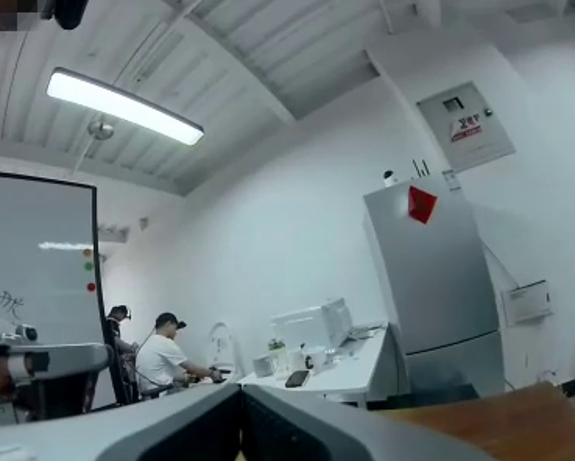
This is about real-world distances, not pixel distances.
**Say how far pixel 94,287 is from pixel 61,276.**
13 cm.

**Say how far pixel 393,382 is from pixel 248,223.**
189 cm.

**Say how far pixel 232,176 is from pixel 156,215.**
163 cm.

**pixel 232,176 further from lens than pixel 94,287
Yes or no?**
Yes.

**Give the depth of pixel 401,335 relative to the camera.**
107 cm.

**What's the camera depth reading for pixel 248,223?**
241 cm.

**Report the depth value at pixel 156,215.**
335 cm.

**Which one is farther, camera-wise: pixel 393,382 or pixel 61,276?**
Pixel 393,382.

